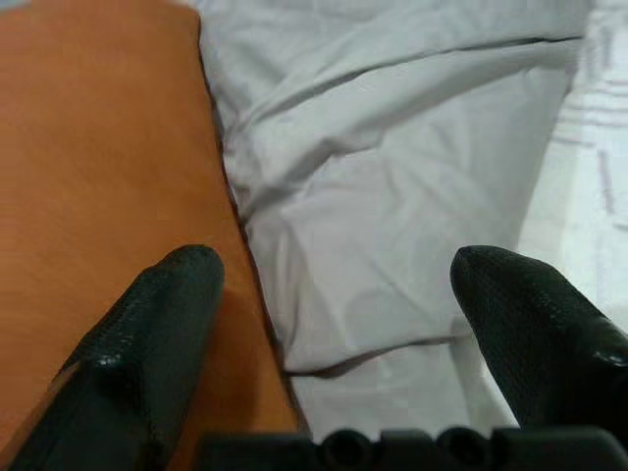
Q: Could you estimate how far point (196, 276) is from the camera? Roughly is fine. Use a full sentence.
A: The camera sees point (196, 276) at a depth of 3 in.
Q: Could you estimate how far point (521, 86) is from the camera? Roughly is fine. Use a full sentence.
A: The camera sees point (521, 86) at a depth of 8 in.
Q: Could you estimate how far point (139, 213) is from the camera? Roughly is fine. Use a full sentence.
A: The camera sees point (139, 213) at a depth of 6 in.
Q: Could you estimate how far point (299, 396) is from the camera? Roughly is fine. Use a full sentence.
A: The camera sees point (299, 396) at a depth of 6 in.
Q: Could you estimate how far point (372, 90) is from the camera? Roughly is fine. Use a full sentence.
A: The camera sees point (372, 90) at a depth of 8 in.
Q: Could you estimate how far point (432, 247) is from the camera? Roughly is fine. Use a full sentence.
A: The camera sees point (432, 247) at a depth of 6 in.
